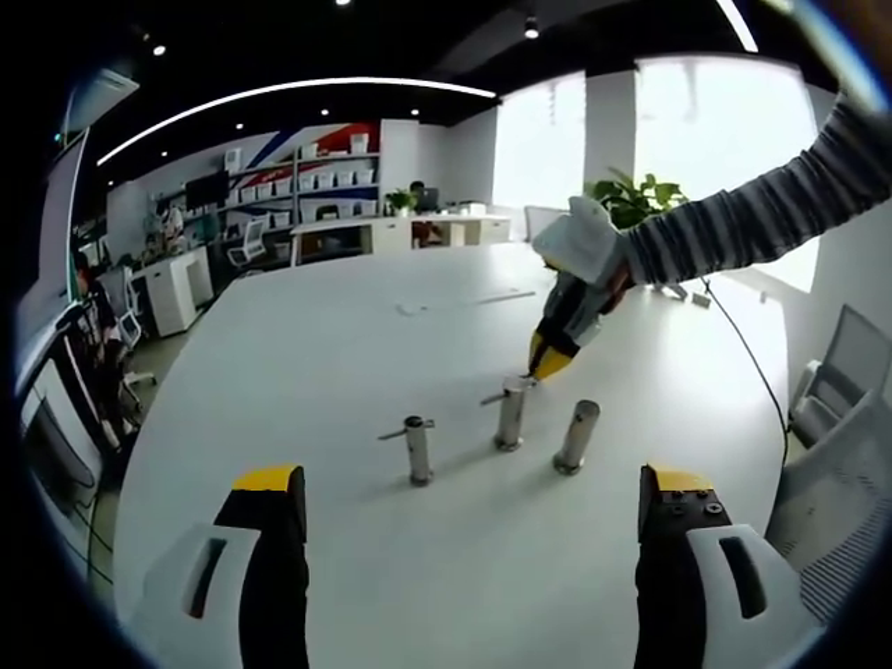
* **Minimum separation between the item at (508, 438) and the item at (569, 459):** 31 mm
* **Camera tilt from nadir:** 64 deg
